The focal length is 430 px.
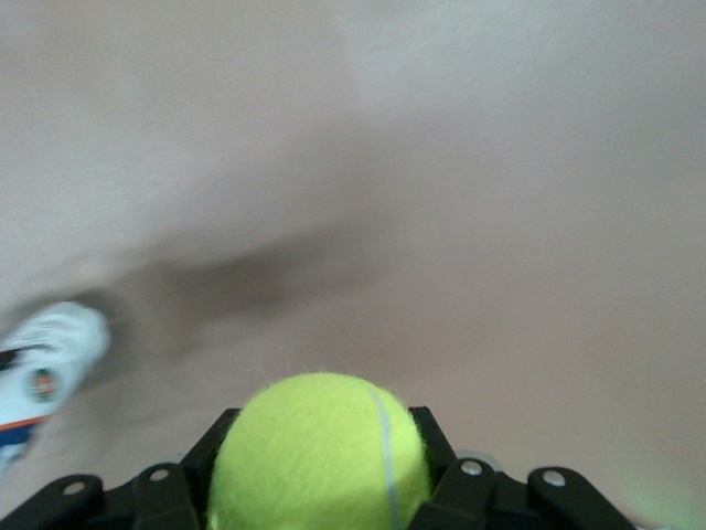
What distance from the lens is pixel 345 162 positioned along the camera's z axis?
16.55 inches

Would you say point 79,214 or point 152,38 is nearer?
point 152,38

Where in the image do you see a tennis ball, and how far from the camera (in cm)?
(318, 452), 11.0 cm

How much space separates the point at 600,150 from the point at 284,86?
11.85 inches

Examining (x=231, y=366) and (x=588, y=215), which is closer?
(x=588, y=215)

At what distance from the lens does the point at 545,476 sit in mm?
105

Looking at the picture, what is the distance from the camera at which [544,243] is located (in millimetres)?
434

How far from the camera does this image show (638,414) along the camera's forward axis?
507 millimetres

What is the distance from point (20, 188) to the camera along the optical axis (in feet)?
1.507

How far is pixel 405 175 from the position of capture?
0.420 meters

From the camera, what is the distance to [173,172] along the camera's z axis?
43.9 cm

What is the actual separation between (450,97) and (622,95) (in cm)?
15.1

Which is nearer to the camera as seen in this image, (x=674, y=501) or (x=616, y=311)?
(x=616, y=311)

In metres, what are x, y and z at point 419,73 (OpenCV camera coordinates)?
(0.058, -0.174, 0.382)

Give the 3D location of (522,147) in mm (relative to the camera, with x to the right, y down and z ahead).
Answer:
(157, -112, 399)

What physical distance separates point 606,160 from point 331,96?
0.866 feet

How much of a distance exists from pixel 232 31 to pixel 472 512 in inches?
16.43

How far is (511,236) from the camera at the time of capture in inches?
17.10
